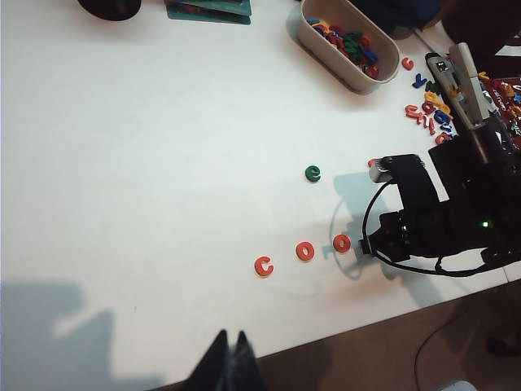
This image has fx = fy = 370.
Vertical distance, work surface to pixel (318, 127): 0.0 centimeters.
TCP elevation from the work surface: 33.6 centimeters.
